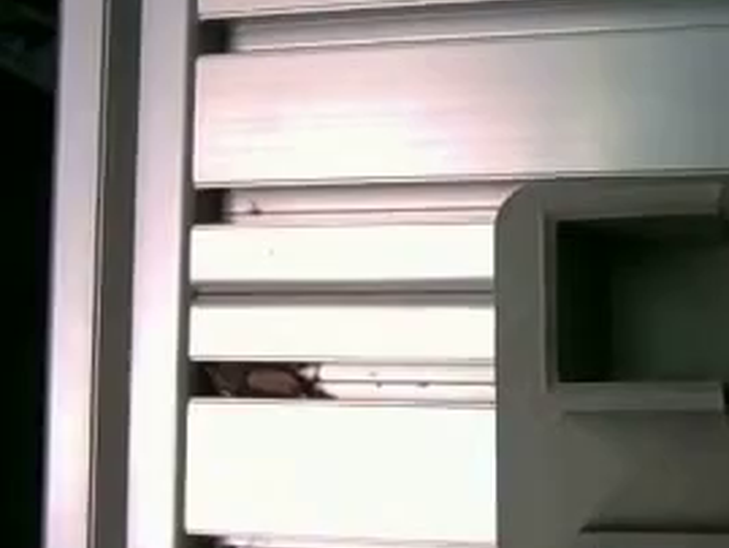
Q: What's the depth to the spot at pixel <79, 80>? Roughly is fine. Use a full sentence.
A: The camera is separated from the spot at pixel <79, 80> by 25cm.
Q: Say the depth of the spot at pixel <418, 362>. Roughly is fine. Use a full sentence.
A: From the viewpoint of this photo, the spot at pixel <418, 362> is 23cm away.
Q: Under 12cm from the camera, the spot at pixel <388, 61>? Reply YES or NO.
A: NO
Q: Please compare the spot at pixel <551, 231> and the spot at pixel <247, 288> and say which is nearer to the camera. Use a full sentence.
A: Checking the spot at pixel <551, 231> against the spot at pixel <247, 288>, the one with less depth is the spot at pixel <551, 231>.
